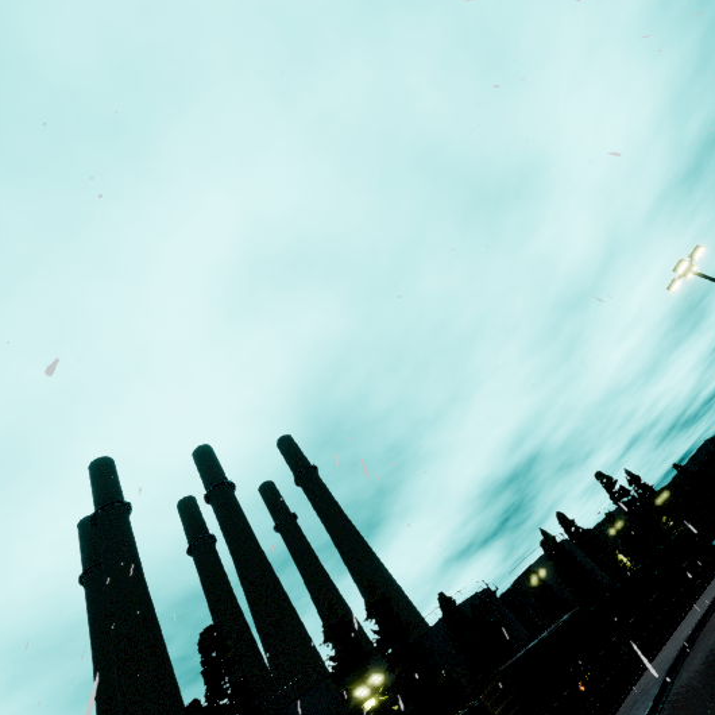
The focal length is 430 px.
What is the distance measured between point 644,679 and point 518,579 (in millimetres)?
39414

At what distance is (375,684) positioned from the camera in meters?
33.3

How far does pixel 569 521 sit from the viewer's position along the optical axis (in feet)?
261

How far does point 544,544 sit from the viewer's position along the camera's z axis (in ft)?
200

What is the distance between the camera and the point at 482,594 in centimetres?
5513

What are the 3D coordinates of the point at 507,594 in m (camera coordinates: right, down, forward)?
(21.32, 33.64, 65.67)

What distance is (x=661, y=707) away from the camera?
66.9 feet

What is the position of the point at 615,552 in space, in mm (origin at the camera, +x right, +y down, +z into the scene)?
(34250, 25666, 61297)

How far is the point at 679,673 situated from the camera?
23217 mm

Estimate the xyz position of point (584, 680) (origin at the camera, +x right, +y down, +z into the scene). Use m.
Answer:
(12.02, 17.09, 24.90)

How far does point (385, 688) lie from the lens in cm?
3274

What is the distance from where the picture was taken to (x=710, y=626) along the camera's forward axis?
2610 centimetres

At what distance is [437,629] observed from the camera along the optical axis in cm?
5083
